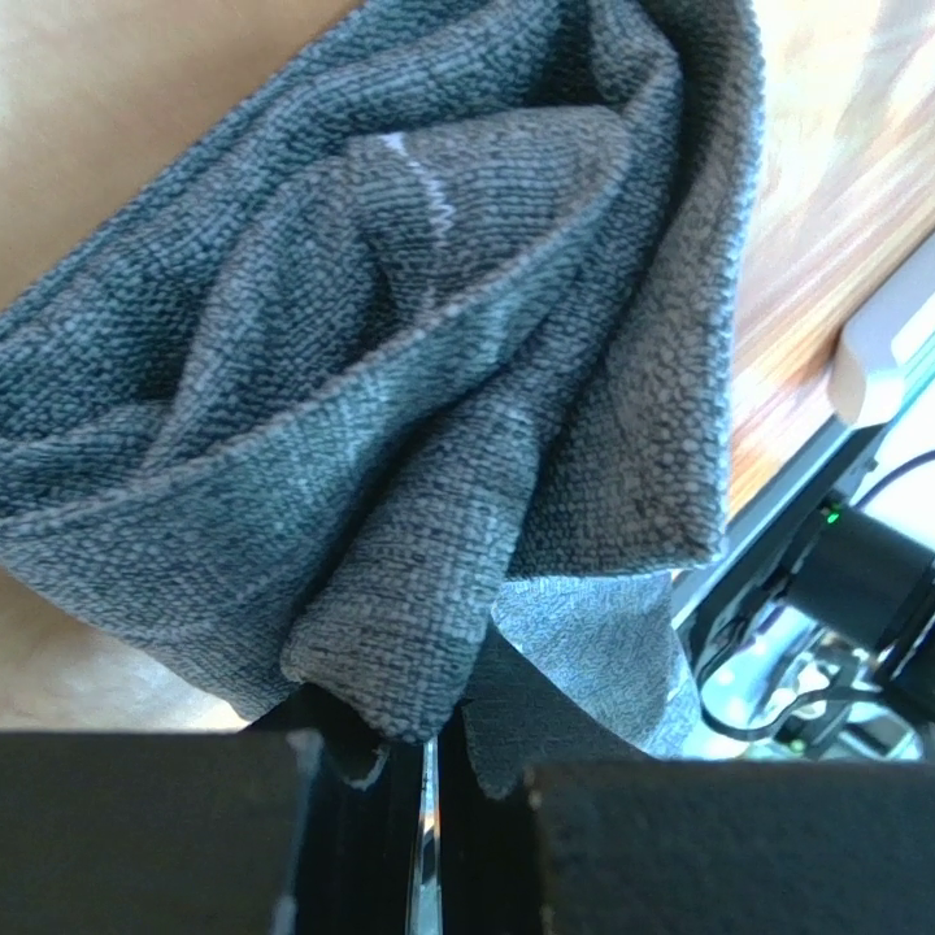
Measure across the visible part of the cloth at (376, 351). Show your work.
Real size ≈ 7.4 cm
Opposite edges: (0, 317), (727, 384)
Size in the image = √((727 - 0)² + (384 - 317)²) = 730 px
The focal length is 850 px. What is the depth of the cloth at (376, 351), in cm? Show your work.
Depth = focal length · real size / size in the image = 850 · 7.4 / 730 = 8.6 cm
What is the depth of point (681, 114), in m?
0.099
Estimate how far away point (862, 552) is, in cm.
41.4
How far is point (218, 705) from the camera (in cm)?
13.7
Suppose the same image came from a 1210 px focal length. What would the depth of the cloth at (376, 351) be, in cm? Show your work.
Depth = focal length · real size / size in the image = 1210 · 7.4 / 730 = 12.3 cm
